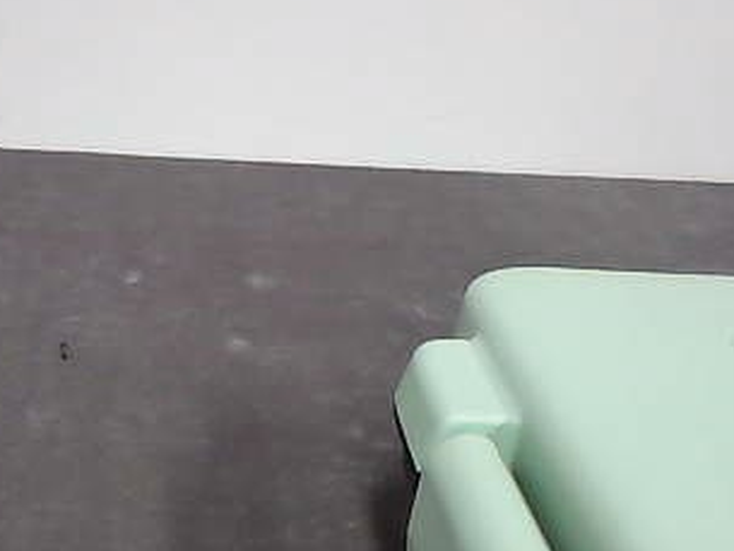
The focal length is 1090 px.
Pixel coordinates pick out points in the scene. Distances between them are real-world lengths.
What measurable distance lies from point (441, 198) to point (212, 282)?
20.6cm

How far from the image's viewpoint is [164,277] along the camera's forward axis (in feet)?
1.751

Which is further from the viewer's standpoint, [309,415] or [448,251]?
[448,251]

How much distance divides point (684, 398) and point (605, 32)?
488mm

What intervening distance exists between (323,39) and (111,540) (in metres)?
0.432

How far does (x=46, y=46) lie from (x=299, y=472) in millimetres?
389

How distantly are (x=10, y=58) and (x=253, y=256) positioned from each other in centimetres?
22.3

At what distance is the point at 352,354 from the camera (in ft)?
1.588

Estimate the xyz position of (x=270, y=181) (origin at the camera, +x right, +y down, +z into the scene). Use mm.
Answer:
(-60, -59, 687)

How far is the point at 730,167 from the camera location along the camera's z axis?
79.5 centimetres

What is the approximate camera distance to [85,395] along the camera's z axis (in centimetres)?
42.2

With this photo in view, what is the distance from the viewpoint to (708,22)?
747 mm

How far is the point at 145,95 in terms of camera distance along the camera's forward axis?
0.694m

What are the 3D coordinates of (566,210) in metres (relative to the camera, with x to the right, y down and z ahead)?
(0.123, -0.040, 0.696)

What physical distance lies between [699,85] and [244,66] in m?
0.306

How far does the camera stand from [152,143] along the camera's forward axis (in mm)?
708

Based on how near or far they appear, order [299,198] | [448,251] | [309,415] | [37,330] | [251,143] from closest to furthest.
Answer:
[309,415]
[37,330]
[448,251]
[299,198]
[251,143]

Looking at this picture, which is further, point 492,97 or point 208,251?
point 492,97

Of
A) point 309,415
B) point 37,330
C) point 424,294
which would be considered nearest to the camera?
point 309,415

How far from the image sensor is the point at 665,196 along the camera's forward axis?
2.439ft

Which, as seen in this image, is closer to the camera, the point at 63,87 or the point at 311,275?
the point at 311,275

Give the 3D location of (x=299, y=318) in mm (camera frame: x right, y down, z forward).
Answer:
(-32, 20, 512)

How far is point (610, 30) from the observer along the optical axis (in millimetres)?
736
